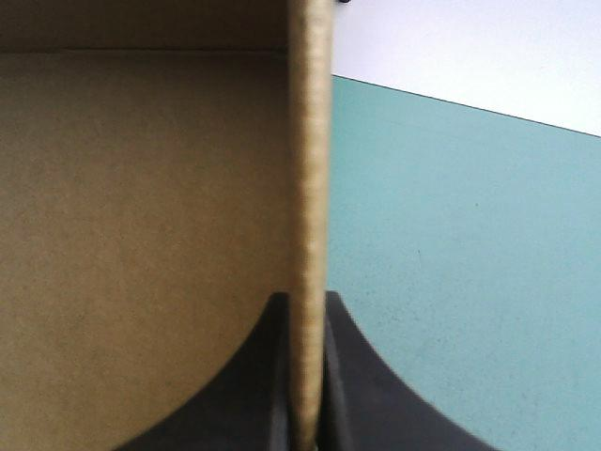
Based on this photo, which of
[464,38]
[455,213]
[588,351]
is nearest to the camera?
[588,351]

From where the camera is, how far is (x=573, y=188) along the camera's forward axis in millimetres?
514

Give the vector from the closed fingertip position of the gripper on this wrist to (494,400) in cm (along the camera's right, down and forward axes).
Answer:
(16.6, 13.8, 28.1)

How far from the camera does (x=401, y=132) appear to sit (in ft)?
1.844

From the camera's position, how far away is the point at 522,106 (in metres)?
0.581

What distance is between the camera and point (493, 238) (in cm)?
48.5

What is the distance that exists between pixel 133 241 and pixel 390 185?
14.97 inches

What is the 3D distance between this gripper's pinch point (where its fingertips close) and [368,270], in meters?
0.355

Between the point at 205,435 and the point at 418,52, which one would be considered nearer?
the point at 205,435

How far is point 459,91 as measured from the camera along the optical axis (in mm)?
596

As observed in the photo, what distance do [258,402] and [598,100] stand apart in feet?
2.082

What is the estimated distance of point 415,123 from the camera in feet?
1.865

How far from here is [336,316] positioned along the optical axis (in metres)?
0.108

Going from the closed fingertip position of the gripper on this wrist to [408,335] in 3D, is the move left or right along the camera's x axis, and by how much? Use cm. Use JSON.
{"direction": "right", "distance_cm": 10.0}

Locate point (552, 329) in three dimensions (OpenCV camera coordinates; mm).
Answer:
(235, 116, 435)

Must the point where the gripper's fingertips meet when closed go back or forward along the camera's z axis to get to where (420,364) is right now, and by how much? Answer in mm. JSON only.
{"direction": "forward", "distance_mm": 299}

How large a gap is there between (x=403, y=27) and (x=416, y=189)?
0.231 metres

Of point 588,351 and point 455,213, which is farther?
point 455,213

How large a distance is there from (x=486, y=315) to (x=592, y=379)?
0.323ft

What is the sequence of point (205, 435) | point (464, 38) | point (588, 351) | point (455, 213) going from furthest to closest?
point (464, 38), point (455, 213), point (588, 351), point (205, 435)

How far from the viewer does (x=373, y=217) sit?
50.1 cm

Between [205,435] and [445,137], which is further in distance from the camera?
[445,137]

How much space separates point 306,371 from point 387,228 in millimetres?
422

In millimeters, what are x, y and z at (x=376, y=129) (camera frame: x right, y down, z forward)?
(93, -91, 566)

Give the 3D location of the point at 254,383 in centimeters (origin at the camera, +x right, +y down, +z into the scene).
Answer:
(-0.7, 3.0, 7.7)

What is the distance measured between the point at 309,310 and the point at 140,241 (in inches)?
4.79

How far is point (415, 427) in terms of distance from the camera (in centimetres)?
6.5
